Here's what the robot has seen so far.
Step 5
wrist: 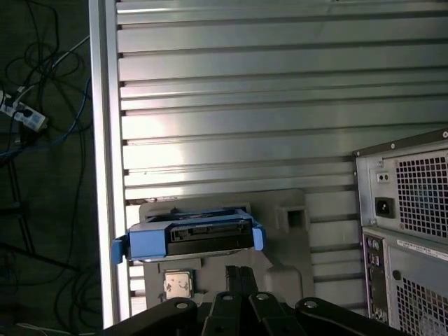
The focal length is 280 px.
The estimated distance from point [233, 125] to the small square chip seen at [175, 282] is 217 mm.
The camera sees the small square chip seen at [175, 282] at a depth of 342 mm.
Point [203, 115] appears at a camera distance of 374 mm.
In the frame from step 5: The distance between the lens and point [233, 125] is 375 mm.
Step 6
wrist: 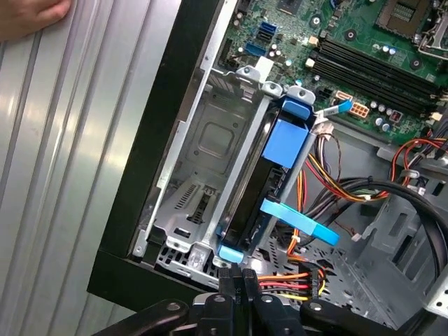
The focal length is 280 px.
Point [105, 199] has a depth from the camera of 361 mm.
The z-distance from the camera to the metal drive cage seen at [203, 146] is 335 mm.
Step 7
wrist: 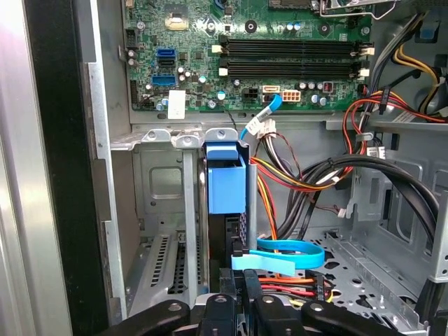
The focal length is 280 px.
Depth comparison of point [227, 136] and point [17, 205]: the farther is point [17, 205].
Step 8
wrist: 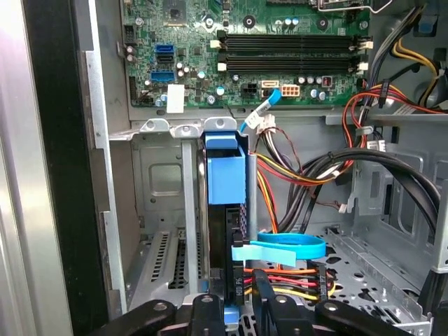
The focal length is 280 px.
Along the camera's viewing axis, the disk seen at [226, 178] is 153 mm out.
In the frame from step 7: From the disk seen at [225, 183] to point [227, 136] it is 26 mm.
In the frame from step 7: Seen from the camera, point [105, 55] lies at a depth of 204 mm.
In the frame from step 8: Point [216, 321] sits 97 mm from the camera.
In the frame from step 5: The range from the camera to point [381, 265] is 323 mm.
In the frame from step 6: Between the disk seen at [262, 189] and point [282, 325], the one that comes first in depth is point [282, 325].
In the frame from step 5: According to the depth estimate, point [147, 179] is 368 mm from the camera.
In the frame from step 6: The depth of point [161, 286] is 182 mm.
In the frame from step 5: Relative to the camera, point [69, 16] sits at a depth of 1221 mm.
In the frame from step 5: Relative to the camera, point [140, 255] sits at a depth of 206 mm.
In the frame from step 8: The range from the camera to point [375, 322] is 94 mm.
